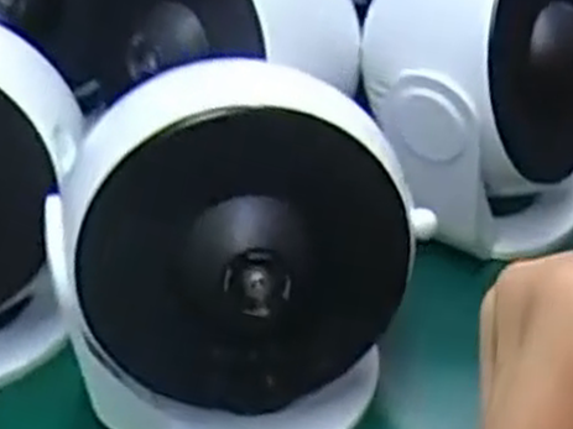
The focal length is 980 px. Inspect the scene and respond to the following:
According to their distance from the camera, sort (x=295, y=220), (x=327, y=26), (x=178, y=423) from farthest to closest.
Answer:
(x=327, y=26)
(x=178, y=423)
(x=295, y=220)

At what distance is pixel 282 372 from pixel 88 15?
0.629 feet

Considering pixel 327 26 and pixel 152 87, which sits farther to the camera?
pixel 327 26

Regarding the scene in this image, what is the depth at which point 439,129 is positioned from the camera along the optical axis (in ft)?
1.16

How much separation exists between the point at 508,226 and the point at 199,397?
161 mm

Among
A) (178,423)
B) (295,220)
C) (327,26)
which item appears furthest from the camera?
(327,26)

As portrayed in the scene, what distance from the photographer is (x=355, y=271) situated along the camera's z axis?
0.30 meters

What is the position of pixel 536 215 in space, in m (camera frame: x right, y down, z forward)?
(0.107, 0.001, 0.411)

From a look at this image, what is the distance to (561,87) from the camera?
1.189 ft

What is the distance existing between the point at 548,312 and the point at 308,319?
5.76 inches

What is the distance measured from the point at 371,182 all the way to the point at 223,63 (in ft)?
0.20

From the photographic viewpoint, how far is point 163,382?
0.31 metres

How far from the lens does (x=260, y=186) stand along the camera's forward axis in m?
0.29

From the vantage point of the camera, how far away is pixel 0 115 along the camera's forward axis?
0.33 metres

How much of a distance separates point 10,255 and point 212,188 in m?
0.09

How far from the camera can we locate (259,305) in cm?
29.1

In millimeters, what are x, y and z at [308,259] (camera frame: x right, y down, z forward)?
(7, 13, 298)

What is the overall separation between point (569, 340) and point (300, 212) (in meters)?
0.14

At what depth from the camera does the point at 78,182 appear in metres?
0.31

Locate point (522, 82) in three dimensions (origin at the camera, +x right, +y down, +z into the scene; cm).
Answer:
(8.6, -4.8, 35.0)

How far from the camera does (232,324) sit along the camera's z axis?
30.4cm
